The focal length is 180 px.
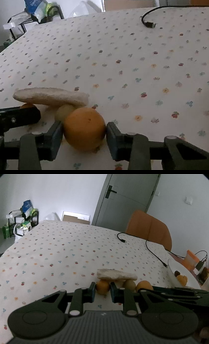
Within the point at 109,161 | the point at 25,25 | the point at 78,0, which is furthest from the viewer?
the point at 25,25

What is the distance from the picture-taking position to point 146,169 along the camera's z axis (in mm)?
66

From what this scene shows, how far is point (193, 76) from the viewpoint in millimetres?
206

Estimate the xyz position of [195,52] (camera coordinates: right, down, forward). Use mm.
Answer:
(132, -45, 243)

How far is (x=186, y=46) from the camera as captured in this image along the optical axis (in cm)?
25.8

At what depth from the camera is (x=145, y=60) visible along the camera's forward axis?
254 millimetres

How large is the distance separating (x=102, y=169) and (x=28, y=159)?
3.73 inches

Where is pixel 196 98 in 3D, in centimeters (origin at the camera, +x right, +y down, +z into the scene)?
(9.9, 1.4, 18.1)

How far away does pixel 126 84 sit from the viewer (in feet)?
0.735

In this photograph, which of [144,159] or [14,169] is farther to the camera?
[14,169]

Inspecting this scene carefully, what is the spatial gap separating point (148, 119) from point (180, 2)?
1535 mm

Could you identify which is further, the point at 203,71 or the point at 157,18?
the point at 157,18

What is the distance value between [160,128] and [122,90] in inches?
2.75

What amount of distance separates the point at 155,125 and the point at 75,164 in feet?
0.272

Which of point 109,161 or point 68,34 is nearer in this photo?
point 109,161

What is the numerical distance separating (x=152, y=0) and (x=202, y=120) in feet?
4.942

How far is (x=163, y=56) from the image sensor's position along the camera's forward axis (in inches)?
9.86

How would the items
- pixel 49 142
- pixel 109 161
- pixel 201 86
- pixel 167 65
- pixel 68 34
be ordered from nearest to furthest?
pixel 49 142
pixel 109 161
pixel 201 86
pixel 167 65
pixel 68 34

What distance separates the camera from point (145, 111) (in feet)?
0.613

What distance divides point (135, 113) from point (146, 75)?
0.062 meters

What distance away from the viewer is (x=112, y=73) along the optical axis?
248 mm

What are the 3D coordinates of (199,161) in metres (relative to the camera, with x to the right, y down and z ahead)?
(0.039, 0.031, 0.064)

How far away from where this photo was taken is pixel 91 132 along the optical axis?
0.438 feet
